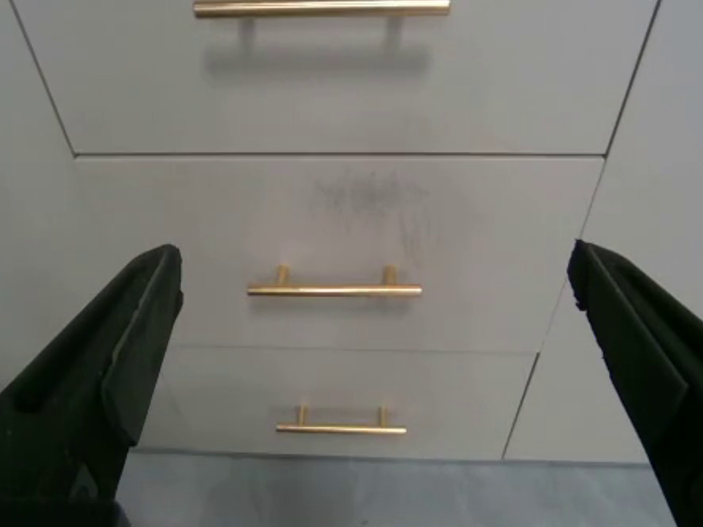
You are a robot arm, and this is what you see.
estimated depth of the point at 326,494 (centimetres)	74.2
farther from viewpoint the point at 400,24 vs the point at 297,129	point at 297,129
depth reading for the point at 572,50 (centimetres)	32.0
further back: the point at 548,227 or the point at 464,378	point at 464,378
the point at 368,280 depth (centimetres)	45.5
the point at 297,129 → the point at 326,494 length (centimetres)	57.2
